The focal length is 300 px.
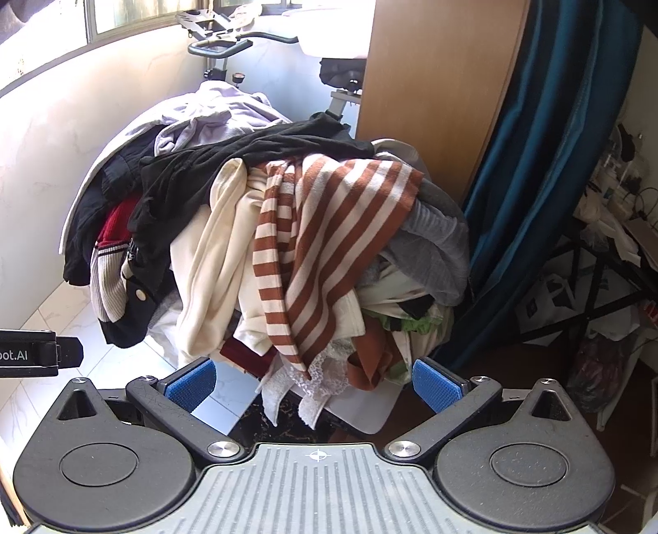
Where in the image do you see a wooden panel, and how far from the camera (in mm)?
(436, 82), 512 mm

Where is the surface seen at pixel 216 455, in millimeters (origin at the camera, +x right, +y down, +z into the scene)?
(-19, 35, 54)

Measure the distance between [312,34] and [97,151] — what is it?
3.570 ft

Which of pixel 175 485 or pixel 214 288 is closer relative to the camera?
pixel 175 485

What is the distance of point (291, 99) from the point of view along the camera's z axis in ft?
4.495

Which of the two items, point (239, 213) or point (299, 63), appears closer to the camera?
point (239, 213)

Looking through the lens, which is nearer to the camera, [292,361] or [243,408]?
[292,361]

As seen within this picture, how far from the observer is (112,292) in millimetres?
535

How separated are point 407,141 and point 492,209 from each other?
0.841 ft

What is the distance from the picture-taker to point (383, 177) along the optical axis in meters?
0.407

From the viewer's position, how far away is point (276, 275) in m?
0.386

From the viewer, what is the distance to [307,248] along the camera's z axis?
1.245ft

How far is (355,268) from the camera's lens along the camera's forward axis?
1.376 ft

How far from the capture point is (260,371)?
527mm

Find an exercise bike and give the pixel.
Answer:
(222, 45)

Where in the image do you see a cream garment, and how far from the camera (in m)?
(214,263), 0.439 m

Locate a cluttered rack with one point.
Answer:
(609, 230)

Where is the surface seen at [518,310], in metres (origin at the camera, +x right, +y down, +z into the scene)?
(0.951, 0.118, 1.164)

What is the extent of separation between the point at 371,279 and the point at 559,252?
3.765 ft

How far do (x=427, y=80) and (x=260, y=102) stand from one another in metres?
0.420

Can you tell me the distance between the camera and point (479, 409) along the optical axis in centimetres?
6.8

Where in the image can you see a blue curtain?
(547, 164)

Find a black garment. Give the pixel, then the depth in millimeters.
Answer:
[255,160], 412 millimeters
